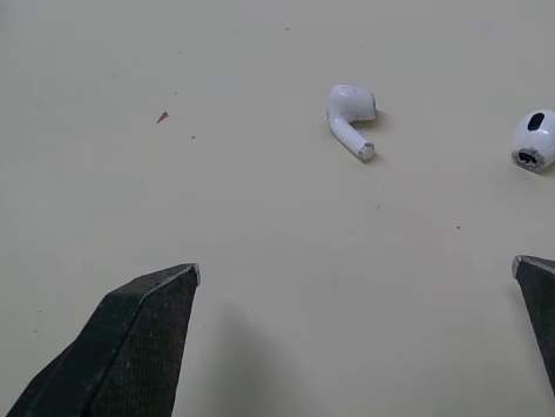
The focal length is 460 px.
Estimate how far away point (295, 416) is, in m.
0.100
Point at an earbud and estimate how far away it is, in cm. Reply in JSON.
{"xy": [351, 103], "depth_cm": 15.1}
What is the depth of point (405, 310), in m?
0.115
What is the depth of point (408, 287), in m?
0.119
